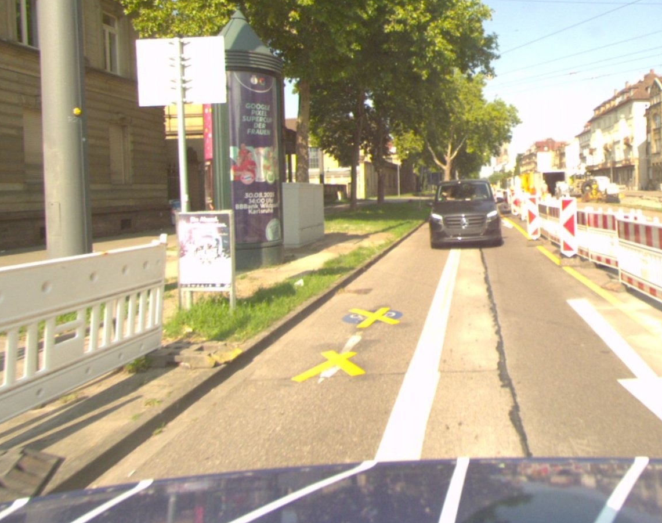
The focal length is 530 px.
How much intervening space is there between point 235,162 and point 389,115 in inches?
1108

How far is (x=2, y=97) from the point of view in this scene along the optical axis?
52.1ft

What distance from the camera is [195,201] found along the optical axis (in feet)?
83.6

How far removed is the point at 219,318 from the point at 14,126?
12.5 metres

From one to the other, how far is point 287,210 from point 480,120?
58901mm

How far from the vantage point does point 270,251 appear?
11.4 meters

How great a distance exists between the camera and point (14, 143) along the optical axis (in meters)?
16.4

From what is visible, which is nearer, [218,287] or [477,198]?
[218,287]

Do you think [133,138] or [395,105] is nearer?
[133,138]

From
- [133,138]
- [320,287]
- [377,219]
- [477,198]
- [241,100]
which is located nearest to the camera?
[320,287]

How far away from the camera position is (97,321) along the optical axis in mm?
4487

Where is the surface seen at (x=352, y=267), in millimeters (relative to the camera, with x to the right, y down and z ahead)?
(523, 109, 11186)

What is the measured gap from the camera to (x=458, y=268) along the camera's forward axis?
431 inches

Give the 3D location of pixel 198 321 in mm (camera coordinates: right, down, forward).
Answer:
(-1359, 622, 6529)

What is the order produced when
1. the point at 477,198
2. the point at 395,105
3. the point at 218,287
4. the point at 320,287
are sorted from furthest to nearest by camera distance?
the point at 395,105, the point at 477,198, the point at 320,287, the point at 218,287

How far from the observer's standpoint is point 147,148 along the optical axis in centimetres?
2194

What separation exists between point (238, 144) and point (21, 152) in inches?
336

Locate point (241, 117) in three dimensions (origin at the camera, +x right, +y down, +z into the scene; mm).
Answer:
(-1666, -2841, 10864)

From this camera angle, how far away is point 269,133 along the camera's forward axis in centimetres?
1123

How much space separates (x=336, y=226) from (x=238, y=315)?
14966 millimetres

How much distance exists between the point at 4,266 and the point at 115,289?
35.0 ft

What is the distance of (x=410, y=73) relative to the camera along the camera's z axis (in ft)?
66.0

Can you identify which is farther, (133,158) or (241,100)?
(133,158)
